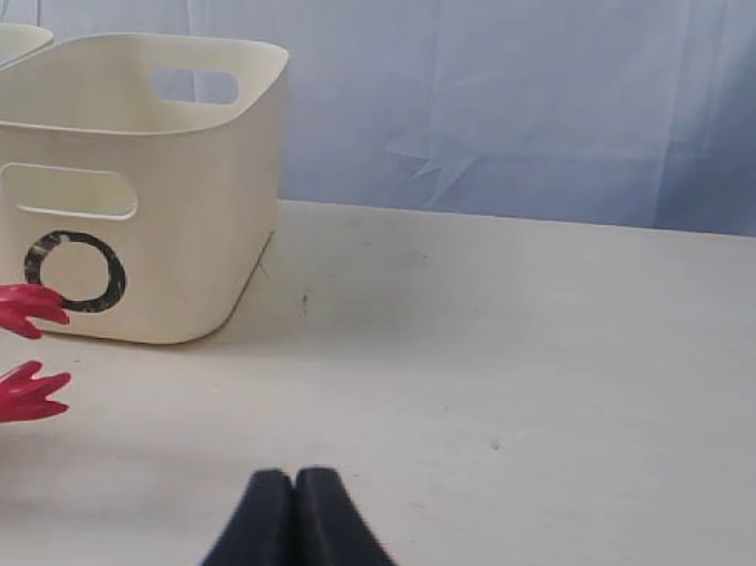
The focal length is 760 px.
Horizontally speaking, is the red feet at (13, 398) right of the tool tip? no
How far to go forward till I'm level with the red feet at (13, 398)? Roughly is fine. approximately 199 mm
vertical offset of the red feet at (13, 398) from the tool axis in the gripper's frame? down: 76 mm
